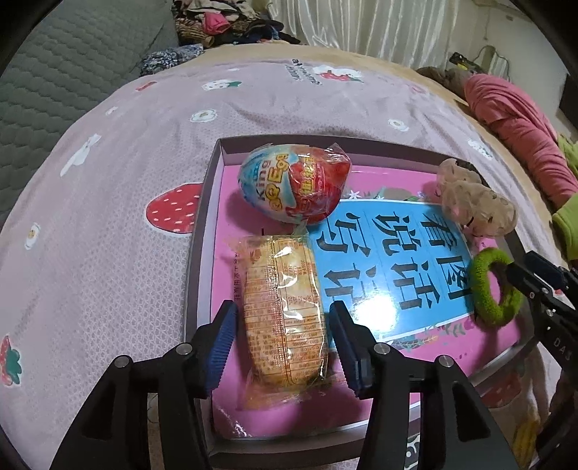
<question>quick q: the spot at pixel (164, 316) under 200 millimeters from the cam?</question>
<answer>yes</answer>
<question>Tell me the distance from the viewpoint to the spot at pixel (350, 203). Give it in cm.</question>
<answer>18.0 centimeters</answer>
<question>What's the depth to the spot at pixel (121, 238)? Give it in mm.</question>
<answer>147 millimeters</answer>
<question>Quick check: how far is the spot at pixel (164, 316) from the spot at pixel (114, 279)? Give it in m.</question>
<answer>0.054 meters</answer>
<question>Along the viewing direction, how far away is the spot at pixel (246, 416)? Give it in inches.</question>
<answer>3.7 inches</answer>
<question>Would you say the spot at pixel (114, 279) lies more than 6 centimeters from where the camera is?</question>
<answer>yes</answer>
